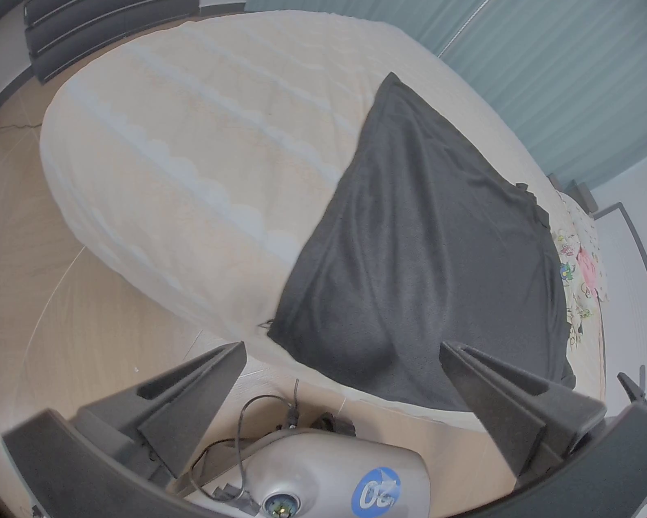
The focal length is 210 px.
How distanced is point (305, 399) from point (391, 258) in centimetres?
51.1

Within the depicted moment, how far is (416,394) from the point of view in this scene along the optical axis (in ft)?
0.455

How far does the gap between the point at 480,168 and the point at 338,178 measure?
28.7 cm

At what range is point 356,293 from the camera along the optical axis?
13.2cm

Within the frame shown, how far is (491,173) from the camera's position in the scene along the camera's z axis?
0.306 meters

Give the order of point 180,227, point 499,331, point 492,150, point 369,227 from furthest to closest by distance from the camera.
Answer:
point 492,150 > point 499,331 > point 369,227 > point 180,227

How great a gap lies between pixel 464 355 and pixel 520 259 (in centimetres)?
30.7

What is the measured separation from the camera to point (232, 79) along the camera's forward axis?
158 mm

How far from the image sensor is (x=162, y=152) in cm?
11.6

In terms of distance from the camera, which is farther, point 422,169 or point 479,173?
point 479,173

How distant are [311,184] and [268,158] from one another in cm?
3.8

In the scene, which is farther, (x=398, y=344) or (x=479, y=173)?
(x=479, y=173)

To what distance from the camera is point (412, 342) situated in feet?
0.453

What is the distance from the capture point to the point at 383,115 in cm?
21.1

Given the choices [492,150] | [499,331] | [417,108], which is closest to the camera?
[499,331]

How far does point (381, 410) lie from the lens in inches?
20.51

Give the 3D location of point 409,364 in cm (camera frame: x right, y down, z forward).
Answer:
(6.0, 7.6, 13.5)

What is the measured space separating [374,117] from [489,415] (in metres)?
0.263

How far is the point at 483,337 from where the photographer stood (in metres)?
0.167

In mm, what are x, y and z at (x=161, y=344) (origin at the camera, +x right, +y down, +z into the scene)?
(-374, 200, 408)

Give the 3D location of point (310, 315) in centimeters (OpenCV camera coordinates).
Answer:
(-0.8, 3.3, 12.4)

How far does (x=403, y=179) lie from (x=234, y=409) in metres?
0.576

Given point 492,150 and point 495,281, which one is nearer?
point 495,281
